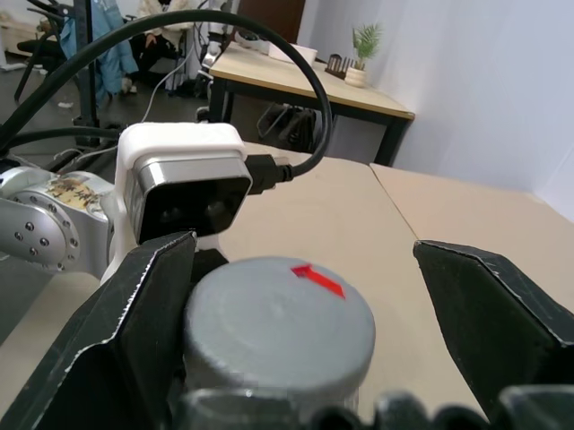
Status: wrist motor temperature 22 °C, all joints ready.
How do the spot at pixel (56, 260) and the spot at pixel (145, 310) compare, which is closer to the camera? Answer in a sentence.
That's the spot at pixel (145, 310).

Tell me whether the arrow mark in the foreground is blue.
No, the arrow mark is red.

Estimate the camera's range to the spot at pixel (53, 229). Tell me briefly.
Approximately 20.1 cm.

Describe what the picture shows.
A round grey lid with a red arrow sits between dark gripper fingers, with another robot arm carrying a camera beside it and pale wooden tables, a small potted plant and a white wall behind.

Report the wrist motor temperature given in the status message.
22 °C

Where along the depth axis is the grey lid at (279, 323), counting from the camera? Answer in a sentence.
It's roughly 8.1 cm from the lens.

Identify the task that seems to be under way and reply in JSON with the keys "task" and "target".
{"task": "gripping or turning a lid", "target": "round grey lid with a red arrow"}

